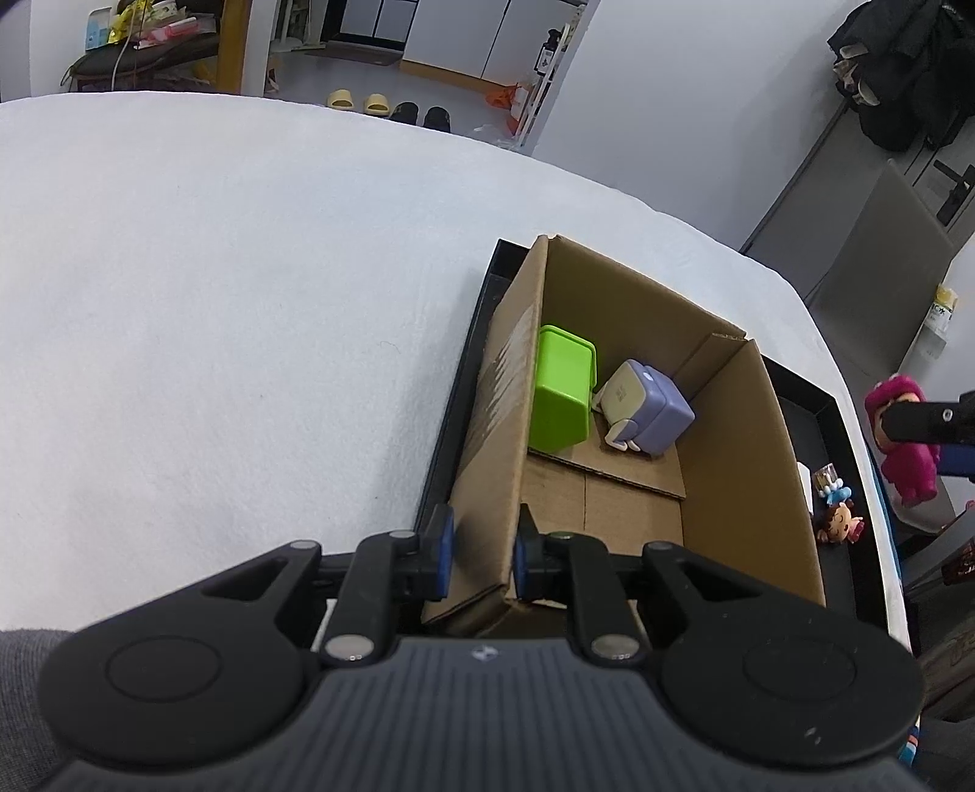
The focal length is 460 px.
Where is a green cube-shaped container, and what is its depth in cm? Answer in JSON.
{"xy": [561, 390], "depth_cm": 22.1}
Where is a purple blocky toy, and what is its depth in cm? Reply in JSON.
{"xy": [646, 415], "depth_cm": 24.8}
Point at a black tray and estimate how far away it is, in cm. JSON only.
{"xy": [817, 396], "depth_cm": 39.1}
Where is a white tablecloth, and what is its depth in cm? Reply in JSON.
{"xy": [214, 305], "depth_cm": 25.3}
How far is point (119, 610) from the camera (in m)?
0.140
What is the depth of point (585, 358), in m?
0.239
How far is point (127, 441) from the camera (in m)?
0.185
